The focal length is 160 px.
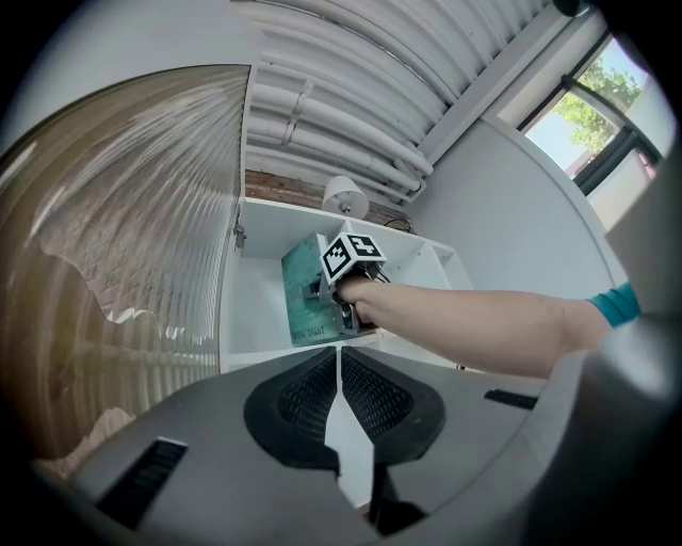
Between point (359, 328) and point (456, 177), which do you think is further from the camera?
point (456, 177)

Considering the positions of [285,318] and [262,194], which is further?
[262,194]

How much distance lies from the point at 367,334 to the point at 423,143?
62.46 inches

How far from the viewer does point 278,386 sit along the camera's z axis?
5.8cm

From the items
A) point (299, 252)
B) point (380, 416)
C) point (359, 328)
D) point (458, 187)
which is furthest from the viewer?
point (458, 187)

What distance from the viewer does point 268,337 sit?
1.358ft

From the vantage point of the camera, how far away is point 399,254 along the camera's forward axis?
2.218ft

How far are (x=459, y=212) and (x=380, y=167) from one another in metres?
0.679

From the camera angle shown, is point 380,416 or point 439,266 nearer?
point 380,416

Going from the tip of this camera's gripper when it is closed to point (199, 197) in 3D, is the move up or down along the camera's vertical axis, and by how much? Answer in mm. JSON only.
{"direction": "up", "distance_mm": 113}

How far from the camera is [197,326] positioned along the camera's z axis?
0.099 metres

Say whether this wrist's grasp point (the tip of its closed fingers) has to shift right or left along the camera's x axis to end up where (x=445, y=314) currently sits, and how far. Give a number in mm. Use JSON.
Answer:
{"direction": "right", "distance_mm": 117}

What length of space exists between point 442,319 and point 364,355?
13.4 centimetres

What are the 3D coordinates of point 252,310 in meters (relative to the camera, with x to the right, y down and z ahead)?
(-0.258, 0.113, 0.426)

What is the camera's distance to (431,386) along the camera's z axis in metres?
0.055

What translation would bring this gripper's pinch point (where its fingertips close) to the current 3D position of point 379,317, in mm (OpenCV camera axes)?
(50, 14, 121)

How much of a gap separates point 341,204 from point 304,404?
2.349 feet

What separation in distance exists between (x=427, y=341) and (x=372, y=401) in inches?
5.74

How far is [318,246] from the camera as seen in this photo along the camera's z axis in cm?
37.6

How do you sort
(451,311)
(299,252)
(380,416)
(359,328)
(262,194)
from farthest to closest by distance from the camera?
(262,194) > (299,252) > (359,328) > (451,311) > (380,416)

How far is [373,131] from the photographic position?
687 mm

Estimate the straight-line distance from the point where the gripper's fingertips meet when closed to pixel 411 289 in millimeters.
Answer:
140

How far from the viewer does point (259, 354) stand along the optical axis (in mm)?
201

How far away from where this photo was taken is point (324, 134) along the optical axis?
89.5 centimetres

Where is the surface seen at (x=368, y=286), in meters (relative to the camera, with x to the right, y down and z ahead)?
(0.043, 0.023, 0.249)

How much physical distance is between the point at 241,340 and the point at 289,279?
8.57 inches

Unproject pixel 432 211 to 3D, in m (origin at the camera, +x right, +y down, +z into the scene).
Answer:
(0.768, -0.508, 1.203)
